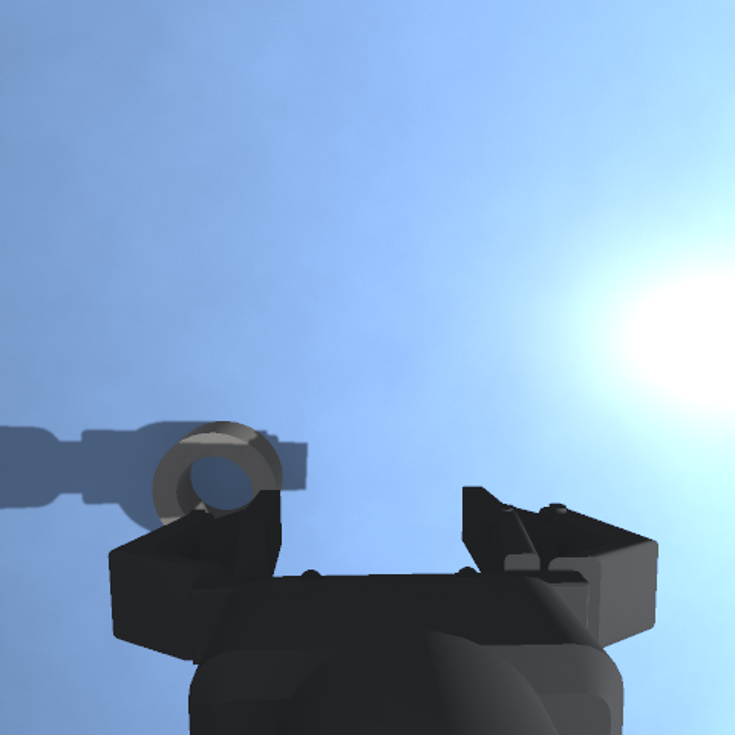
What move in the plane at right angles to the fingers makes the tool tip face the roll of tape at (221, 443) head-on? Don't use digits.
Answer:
six centimetres to the left; two centimetres up
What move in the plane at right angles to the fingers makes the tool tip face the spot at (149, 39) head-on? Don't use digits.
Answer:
nine centimetres to the left; eighteen centimetres up
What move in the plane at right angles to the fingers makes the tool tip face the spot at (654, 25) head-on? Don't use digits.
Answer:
eleven centimetres to the right; eighteen centimetres up
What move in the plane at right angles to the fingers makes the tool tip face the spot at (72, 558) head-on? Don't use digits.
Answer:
fourteen centimetres to the left; four centimetres down
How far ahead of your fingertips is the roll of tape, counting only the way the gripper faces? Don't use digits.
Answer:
four centimetres
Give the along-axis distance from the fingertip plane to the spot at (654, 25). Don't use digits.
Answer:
four centimetres
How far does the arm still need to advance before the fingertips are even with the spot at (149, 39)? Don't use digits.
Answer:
five centimetres
